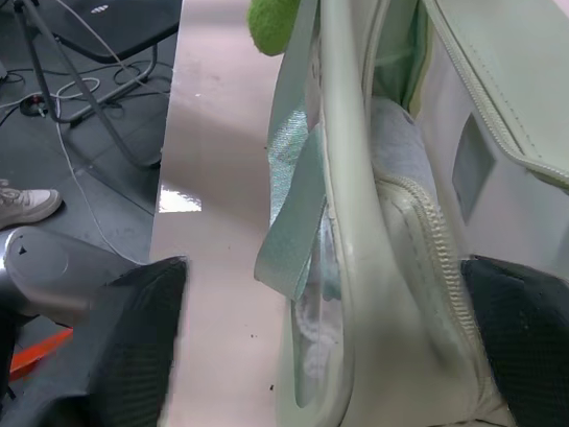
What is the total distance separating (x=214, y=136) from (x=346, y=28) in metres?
0.220

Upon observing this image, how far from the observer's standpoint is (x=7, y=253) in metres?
0.383

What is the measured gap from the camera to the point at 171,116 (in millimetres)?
344

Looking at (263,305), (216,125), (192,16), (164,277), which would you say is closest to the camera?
(164,277)

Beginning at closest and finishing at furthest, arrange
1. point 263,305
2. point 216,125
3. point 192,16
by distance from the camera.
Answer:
point 263,305 < point 216,125 < point 192,16

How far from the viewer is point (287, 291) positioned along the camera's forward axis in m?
0.170

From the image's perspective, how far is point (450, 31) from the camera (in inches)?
5.72

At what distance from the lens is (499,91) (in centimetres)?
12.5

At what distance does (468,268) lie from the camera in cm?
9.1

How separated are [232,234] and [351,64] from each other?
0.171 metres

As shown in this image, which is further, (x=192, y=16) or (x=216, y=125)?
(x=192, y=16)

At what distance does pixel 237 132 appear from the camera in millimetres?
339

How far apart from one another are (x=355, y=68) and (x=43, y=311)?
0.405m

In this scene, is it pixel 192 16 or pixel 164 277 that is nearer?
pixel 164 277

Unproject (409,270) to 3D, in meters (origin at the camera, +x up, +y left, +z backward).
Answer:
(-0.014, -0.031, -0.102)

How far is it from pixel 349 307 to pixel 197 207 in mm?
214

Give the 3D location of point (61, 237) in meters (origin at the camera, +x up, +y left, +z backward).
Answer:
(-0.025, 0.233, -0.430)

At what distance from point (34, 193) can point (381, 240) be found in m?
1.361

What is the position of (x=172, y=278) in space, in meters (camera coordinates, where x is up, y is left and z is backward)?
(-0.014, 0.024, -0.091)

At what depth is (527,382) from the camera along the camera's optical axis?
7.4cm

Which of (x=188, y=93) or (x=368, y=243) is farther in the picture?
(x=188, y=93)

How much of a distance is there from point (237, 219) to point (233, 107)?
12.4 centimetres

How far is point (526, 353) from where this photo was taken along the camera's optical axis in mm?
74
